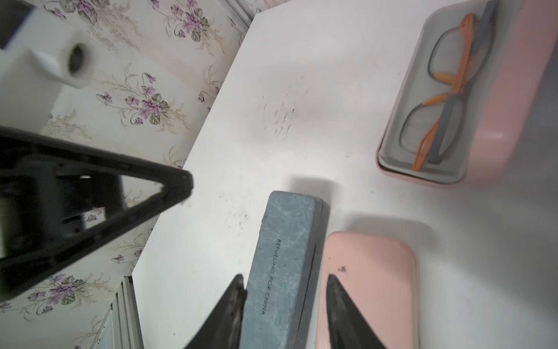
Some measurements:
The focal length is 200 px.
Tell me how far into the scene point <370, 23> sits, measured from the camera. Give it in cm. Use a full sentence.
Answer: Looking through the camera, point <370, 23> is about 25.6 centimetres away.
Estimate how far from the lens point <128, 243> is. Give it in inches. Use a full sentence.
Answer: Seen from the camera, point <128, 243> lies at a depth of 20.1 inches.
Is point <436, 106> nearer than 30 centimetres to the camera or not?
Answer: Yes
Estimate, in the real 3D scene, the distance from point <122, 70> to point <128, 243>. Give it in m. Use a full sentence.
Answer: The estimated distance from point <128, 243> to point <122, 70> is 0.393 metres.
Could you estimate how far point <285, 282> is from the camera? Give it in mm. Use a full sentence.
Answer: The distance from the camera to point <285, 282> is 180 millimetres.
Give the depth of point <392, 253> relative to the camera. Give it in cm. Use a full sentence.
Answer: From the lens, point <392, 253> is about 14.1 centimetres away.
